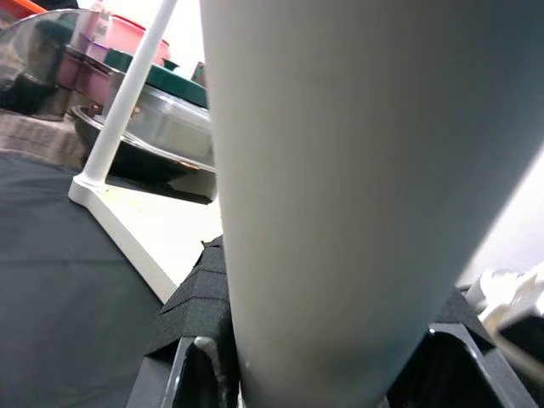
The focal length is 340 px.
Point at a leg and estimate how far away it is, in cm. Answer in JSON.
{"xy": [341, 187], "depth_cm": 4.3}
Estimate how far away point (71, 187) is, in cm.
56.4
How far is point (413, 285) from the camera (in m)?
0.05
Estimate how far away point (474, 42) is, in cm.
3.3
